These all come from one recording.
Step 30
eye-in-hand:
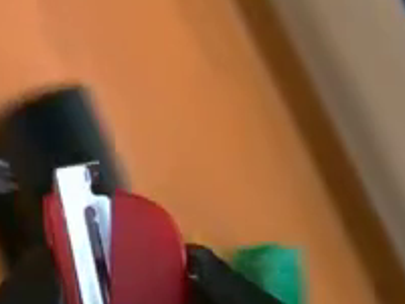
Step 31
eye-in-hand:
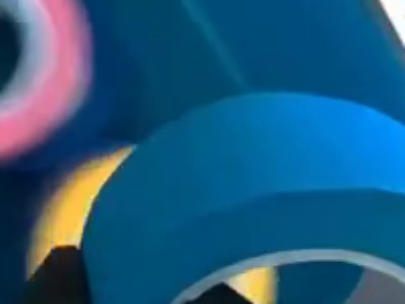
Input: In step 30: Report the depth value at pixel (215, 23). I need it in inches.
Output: 11.8
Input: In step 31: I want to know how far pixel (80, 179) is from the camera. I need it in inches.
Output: 6.9
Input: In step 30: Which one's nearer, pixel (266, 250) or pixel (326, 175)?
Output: pixel (266, 250)
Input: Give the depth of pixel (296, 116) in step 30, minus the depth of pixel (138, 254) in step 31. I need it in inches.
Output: 8.6
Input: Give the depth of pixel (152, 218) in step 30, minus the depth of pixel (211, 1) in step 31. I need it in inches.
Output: -5.3
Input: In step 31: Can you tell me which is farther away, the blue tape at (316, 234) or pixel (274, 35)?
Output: pixel (274, 35)
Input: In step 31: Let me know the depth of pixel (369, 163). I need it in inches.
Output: 3.2
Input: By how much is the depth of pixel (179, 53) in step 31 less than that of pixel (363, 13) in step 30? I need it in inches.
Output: 1.7
